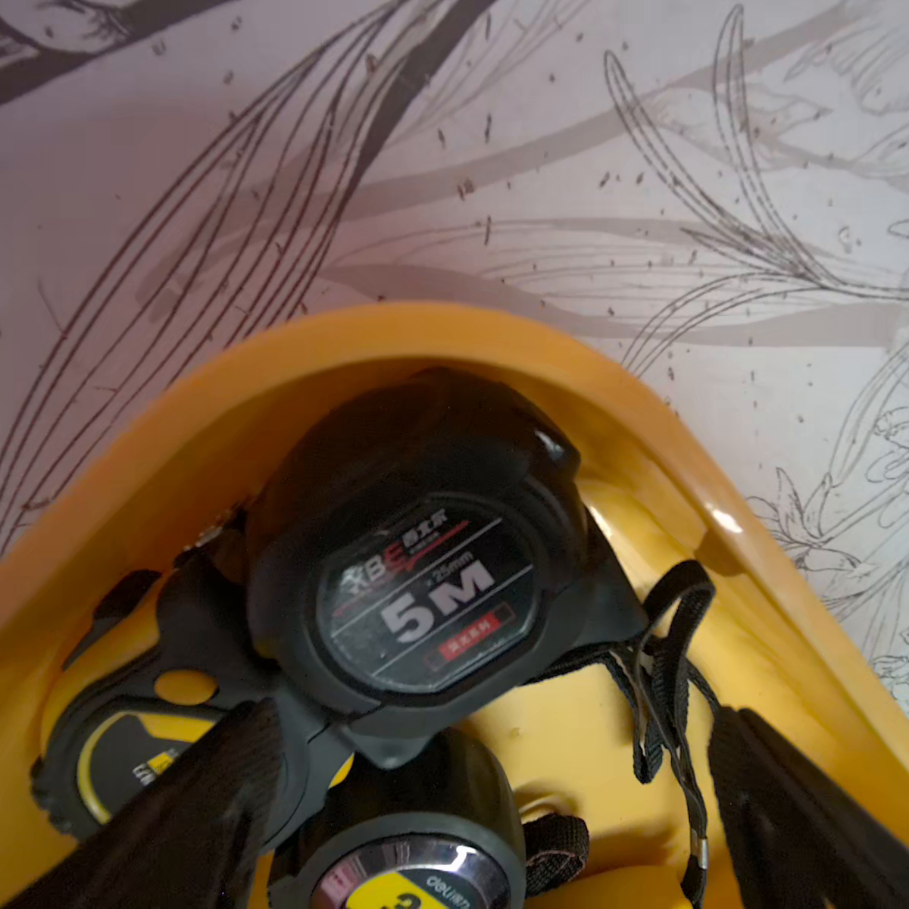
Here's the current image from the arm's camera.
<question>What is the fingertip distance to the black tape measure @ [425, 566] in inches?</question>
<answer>Around 1.3 inches, I'd say.</answer>
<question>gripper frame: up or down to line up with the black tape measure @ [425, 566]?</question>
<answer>Move the gripper up.</answer>
